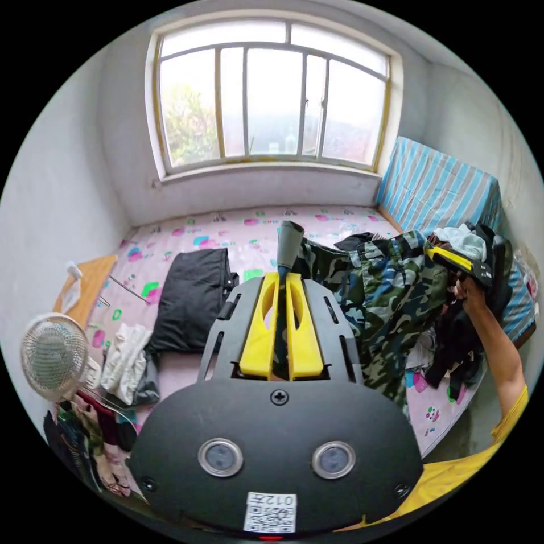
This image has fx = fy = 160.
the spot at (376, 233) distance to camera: 124.2 cm.
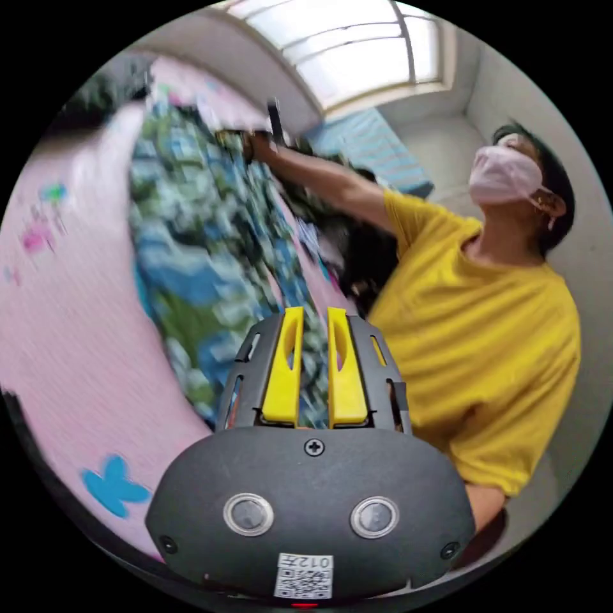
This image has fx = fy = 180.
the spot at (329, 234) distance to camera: 80.5 cm.
